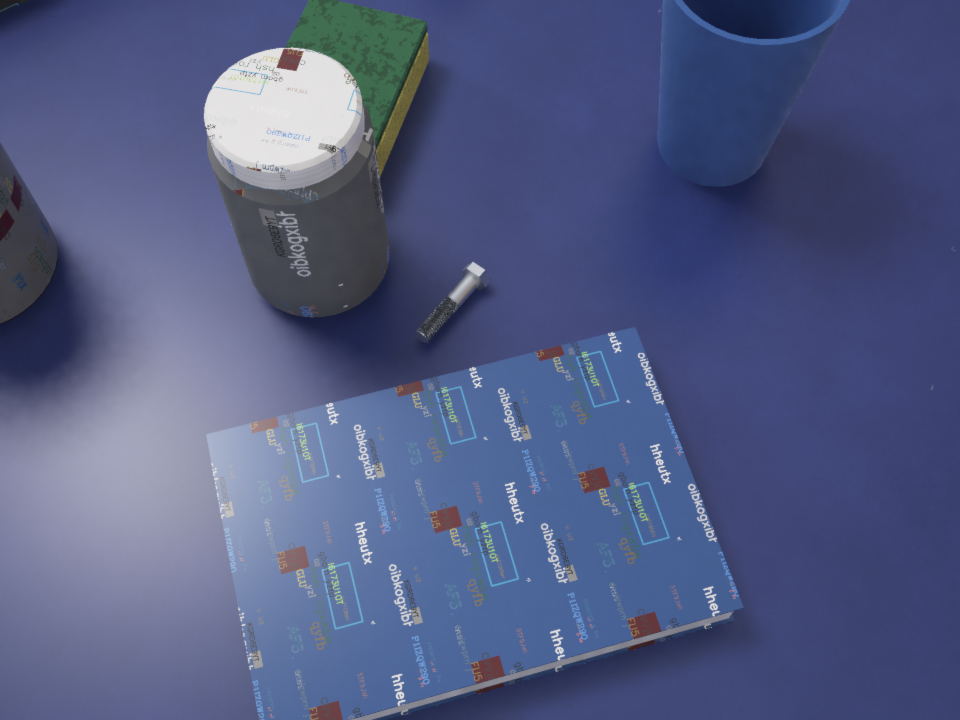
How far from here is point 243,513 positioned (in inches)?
19.08

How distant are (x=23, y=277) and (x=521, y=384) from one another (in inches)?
9.15

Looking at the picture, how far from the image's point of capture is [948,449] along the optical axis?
0.518m

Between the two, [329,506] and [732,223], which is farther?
[732,223]

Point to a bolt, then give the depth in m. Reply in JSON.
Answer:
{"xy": [454, 300], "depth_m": 0.543}

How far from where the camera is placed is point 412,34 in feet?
1.942

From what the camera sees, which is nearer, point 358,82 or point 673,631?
point 673,631

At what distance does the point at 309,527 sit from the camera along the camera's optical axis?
482 millimetres

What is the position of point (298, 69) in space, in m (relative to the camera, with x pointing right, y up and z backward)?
(-0.073, 0.116, -0.469)

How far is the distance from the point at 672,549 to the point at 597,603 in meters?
0.039

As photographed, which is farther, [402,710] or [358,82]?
[358,82]

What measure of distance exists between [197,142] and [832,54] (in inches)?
13.23

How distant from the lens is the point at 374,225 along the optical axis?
51.2 centimetres

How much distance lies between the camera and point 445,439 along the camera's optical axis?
499 mm

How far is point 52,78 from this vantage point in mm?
617

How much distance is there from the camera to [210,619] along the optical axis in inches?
19.11

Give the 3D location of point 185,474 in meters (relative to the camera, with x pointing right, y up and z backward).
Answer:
(-0.130, -0.050, -0.515)
